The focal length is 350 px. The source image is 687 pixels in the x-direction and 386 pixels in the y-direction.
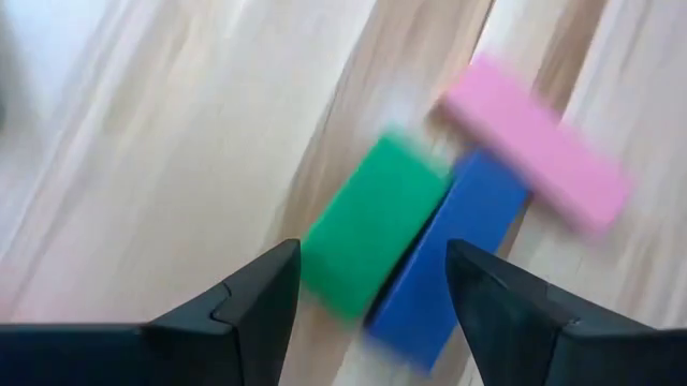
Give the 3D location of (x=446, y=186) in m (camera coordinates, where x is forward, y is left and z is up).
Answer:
(0.116, -0.033, 0.003)

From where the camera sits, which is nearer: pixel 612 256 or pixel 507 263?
pixel 507 263

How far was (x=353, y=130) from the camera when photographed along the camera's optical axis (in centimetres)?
12.9

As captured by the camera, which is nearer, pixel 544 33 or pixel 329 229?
pixel 329 229

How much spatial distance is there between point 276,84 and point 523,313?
106 mm

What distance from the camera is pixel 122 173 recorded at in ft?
0.393

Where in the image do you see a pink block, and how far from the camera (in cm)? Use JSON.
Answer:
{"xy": [537, 140], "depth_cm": 12.5}

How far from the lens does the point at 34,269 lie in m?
0.115

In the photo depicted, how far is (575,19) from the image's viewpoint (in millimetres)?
141

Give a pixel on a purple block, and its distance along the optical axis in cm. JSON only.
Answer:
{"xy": [481, 206], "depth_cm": 11.7}

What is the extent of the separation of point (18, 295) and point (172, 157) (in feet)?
0.218

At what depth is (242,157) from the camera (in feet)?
0.407

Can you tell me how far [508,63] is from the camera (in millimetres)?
137

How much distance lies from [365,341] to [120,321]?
3.30 inches

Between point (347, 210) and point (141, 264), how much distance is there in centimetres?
7.3

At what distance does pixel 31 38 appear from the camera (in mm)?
120

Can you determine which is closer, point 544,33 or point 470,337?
point 470,337

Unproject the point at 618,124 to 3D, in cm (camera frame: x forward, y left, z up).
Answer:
(14.0, -11.1, 2.9)

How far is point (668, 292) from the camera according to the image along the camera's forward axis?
0.451 feet

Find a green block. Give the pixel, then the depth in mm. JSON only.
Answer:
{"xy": [370, 219], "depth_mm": 112}
